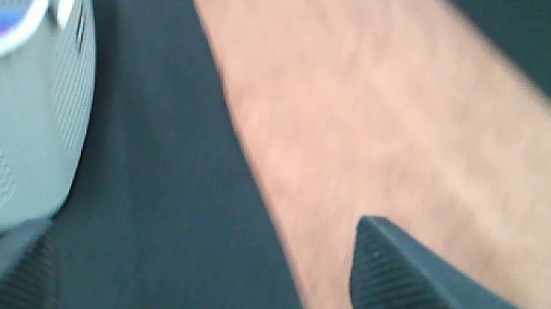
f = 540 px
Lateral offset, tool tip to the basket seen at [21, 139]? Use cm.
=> Left: 12.4 cm.
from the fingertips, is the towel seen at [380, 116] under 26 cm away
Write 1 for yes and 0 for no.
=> 0
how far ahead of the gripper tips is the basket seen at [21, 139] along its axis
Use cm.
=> 24.9 cm.
